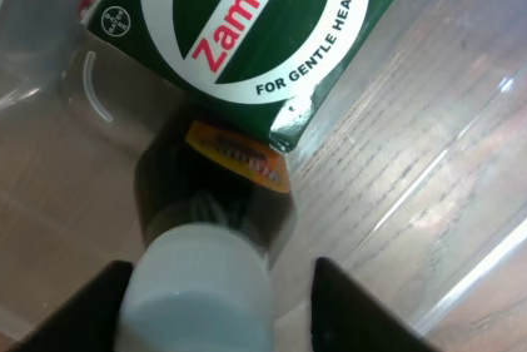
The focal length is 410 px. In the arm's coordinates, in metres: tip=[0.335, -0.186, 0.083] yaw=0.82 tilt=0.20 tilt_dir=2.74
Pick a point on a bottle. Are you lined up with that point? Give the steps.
Bottle: pixel (215, 206)
Going straight down, the gripper lands at: (207, 280)
Gap right in the picture ≈ 0.001 m
Gap up in the picture ≈ 0.016 m
Picture right, in the arm's axes = (cos(yaw), sin(yaw)) = (cos(0.82), sin(0.82)) = (0.682, 0.731)
Picture up, in the arm's axes = (-sin(yaw), cos(yaw)) = (-0.731, 0.682)
Move = gap right · picture right + gap up · picture up = 0.001 · (0.682, 0.731) + 0.016 · (-0.731, 0.682) = (-0.011, 0.012) m
New position = tip + move = (0.335, -0.186) + (-0.011, 0.012) = (0.324, -0.174) m
Distance to move = √((-0.011)² + 0.012²) = 0.016 m
Lined up (within 0.02 m)? 0.016 < 0.02, so yes
